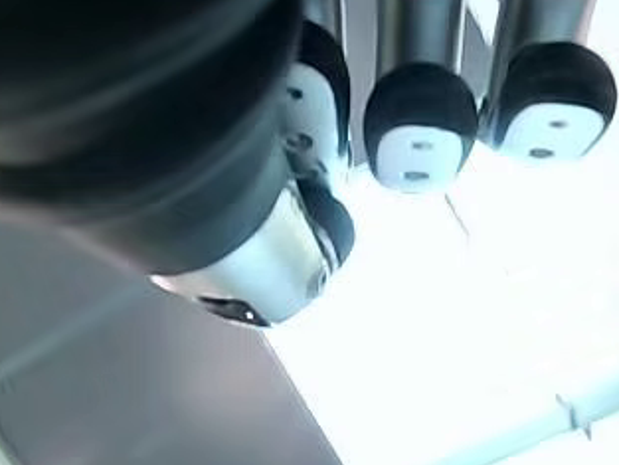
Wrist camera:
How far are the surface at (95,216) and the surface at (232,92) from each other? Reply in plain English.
Looks like 21 mm.
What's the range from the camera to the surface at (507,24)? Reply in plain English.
Somewhere near 96 mm.
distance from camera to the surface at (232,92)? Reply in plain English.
That's 66 mm.
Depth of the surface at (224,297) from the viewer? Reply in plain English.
The camera is 110 mm from the surface at (224,297).
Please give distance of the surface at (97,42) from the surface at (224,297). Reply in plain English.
I'd say 63 mm.
